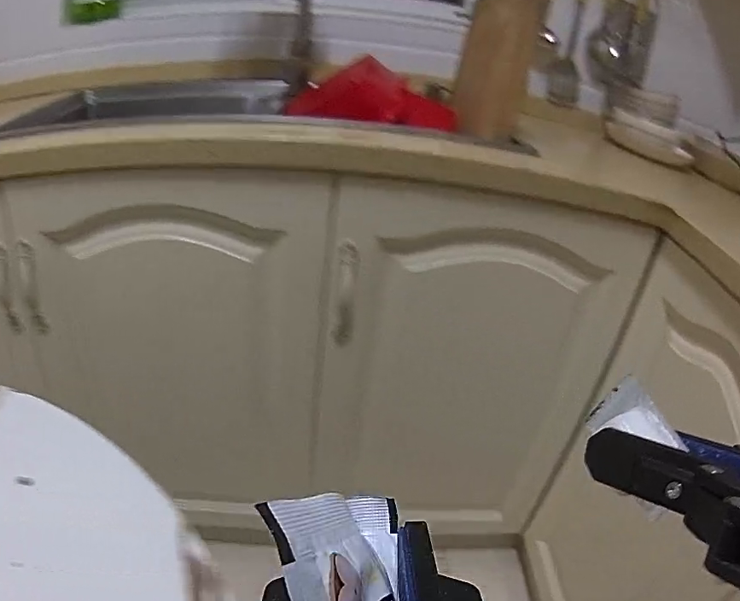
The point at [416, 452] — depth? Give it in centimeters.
86.0 cm
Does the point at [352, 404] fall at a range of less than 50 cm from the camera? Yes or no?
no
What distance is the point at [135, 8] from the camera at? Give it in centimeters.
99.7 cm
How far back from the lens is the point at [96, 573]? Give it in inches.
8.4 in
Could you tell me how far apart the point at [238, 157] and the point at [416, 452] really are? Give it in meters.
0.526 m
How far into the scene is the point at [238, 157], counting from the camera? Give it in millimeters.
599 mm
